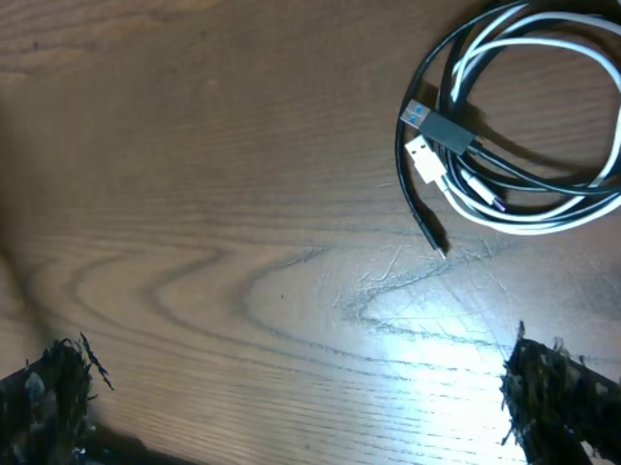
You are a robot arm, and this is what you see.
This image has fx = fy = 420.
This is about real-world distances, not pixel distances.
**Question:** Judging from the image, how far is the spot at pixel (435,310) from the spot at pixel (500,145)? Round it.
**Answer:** Around 10 cm.

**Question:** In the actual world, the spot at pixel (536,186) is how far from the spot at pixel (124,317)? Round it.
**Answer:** Around 35 cm.

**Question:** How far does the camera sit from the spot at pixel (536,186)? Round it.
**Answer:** Around 23 cm.

